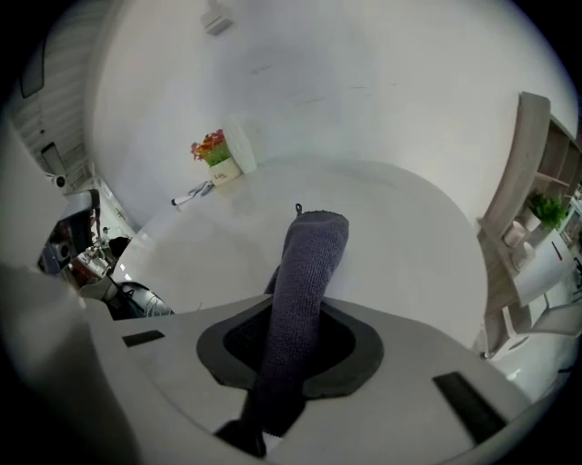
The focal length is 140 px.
Estimate the distance between the camera and the tabletop near (410, 245). (Unit: mm) Leave out the unit.
123

The cloth near (307, 272) — depth (mm)? Leave out the unit.
88

Work out whether the surface at (275, 151) or the surface at (381, 196) is the more distant one.
surface at (275, 151)

How much distance separates the camera from the surface at (208, 186) (mm)? Leave out the unit.
493

How far is the surface at (310, 204) from where the picture was taken (mm)? Leave out the unit.
224

